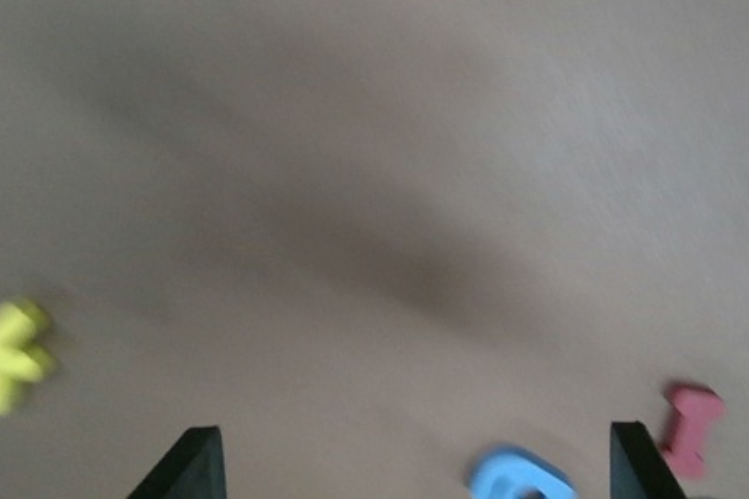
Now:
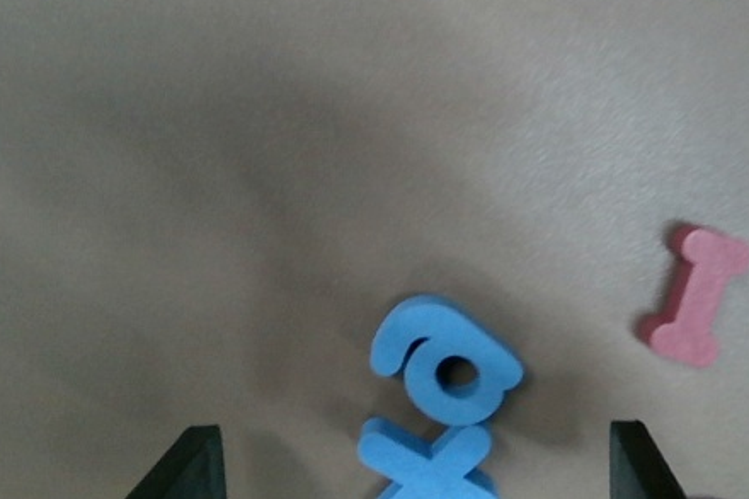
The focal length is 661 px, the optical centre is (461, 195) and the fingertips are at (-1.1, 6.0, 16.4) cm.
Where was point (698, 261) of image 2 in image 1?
[688, 410]
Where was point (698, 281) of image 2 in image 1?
[689, 423]
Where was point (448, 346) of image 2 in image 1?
[523, 482]
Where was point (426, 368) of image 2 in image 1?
[510, 498]
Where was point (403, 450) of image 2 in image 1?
out of view
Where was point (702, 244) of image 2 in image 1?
[688, 400]
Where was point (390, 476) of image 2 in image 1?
out of view
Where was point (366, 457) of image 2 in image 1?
out of view
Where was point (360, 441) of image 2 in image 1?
out of view
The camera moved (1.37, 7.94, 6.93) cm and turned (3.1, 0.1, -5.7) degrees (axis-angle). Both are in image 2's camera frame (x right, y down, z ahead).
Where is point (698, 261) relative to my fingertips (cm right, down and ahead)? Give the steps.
Match in image 1: (688, 410)
Lens distortion: small
Corrected for the turn = (688, 410) rotated by (-3.1, -0.1, 5.7) degrees = (667, 472)
Shift in y = 472 - 261 = 211 px
Pixels from centre = 472 - 195 = 277 px
Depth = (focal length × move down - pixels from centre × move ahead) / shift = (661 × 7.94 - 277 × 6.93) / 211 = (5248.34 - 1919.61) / 211 = 3328.73 / 211 = 15.8 cm
Right of the camera = (x - centre x) × depth / focal length = (698 - 461) × 15.8 / 661 = 5.7 cm
Down from the camera = (y - centre y) × depth / focal length = (261 - 195) × 15.8 / 661 = 1.6 cm
From the fingertips = (right, down, depth) - fingertips = (5.7, 1.6, 15.8) - (-1.1, 6.0, 16.4) = (6.8, -4.4, -0.6) cm
Is that point where the fingertips would close? no
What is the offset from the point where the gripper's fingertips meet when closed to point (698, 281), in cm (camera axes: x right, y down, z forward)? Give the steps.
Match in image 1: (689, 423)
Lens distortion: small
Corrected for the turn = (689, 423) rotated by (-3.1, -0.1, 5.7) degrees = (667, 486)
Shift in y = 486 - 281 = 205 px
Pixels from centre = 486 - 195 = 291 px
Depth = (focal length × move down - pixels from centre × move ahead) / shift = (661 × 7.94 - 291 × 6.93) / 205 = (5248.34 - 2016.63) / 205 = 3231.71 / 205 = 15.8 cm
Right of the camera = (x - centre x) × depth / focal length = (698 - 461) × 15.8 / 661 = 5.7 cm
Down from the camera = (y - centre y) × depth / focal length = (281 - 195) × 15.8 / 661 = 2.1 cm
From the fingertips = (right, down, depth) - fingertips = (5.7, 2.1, 15.8) - (-1.1, 6.0, 16.4) = (6.8, -3.9, -0.6) cm
Is that point where the fingertips would close? no
